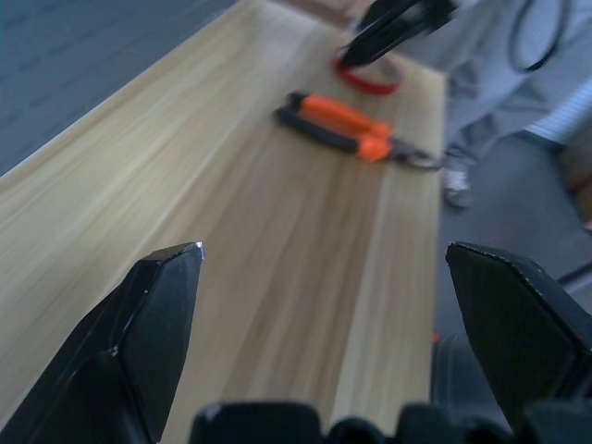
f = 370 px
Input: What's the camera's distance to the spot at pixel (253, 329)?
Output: The image puts the spot at pixel (253, 329) at a depth of 8.3 inches.
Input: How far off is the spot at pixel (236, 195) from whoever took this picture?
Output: The camera is separated from the spot at pixel (236, 195) by 10.5 inches.
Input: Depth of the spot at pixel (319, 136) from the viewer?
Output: Along the camera's viewing axis, the spot at pixel (319, 136) is 12.4 inches out.
